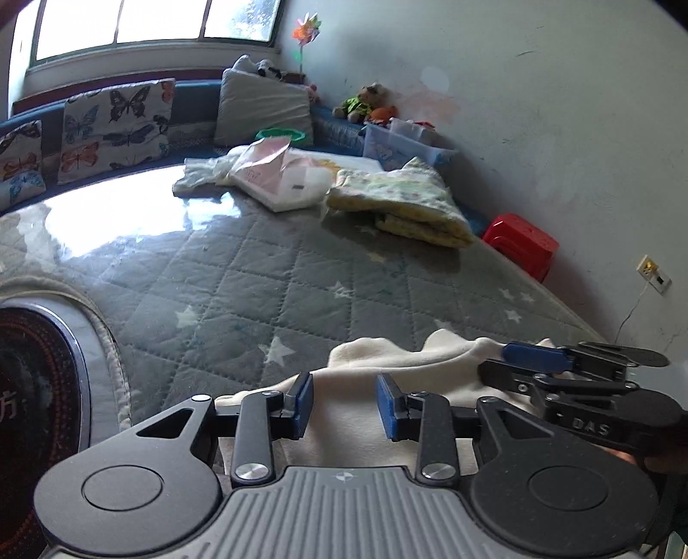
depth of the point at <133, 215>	29.6 cm
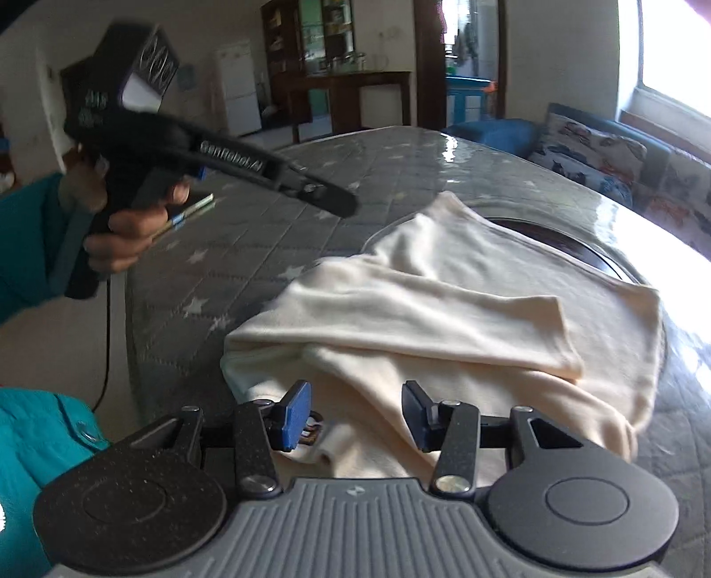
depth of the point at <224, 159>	14.1 cm
